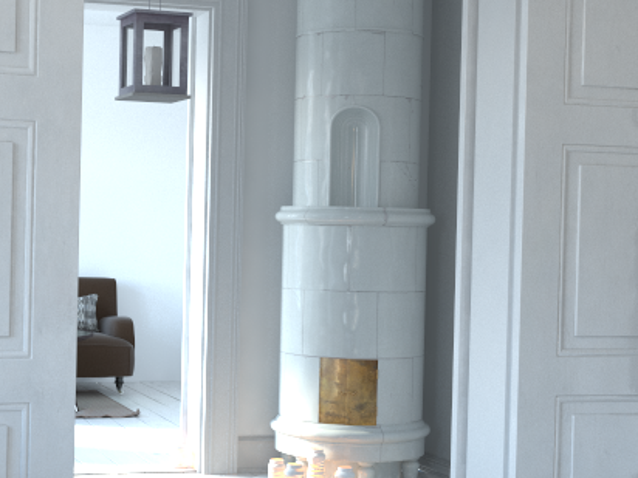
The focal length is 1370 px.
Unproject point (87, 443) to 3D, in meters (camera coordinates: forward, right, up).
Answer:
(7.65, -1.30, -1.15)

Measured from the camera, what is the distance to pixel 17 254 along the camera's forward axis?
3.42m

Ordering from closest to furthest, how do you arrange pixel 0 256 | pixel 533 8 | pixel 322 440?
pixel 0 256 < pixel 533 8 < pixel 322 440

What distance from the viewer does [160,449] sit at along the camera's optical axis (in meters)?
7.56

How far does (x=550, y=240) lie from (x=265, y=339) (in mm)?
3178

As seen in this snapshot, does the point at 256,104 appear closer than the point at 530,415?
No

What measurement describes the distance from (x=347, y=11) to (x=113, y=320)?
4174mm

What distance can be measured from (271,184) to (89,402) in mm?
3064

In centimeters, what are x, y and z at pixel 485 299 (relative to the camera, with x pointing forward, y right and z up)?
(417, 49, -18)

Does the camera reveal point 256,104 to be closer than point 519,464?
No

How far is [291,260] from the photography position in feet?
21.9

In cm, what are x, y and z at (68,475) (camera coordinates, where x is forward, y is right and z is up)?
(349, -64, -61)

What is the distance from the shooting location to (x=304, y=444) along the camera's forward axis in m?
6.56

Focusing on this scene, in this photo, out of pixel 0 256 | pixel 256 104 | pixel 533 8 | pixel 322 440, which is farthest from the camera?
pixel 256 104

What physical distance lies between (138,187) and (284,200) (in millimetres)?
3987

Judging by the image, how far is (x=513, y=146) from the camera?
4.05m

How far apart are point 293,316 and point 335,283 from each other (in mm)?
290

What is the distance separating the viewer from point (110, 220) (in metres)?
10.7

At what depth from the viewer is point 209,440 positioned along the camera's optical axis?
22.4 ft

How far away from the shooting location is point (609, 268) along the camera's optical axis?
4.06 metres

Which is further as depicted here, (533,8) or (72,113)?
(533,8)

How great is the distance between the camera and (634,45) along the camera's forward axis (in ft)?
13.4

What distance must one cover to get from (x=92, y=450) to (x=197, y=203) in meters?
1.54
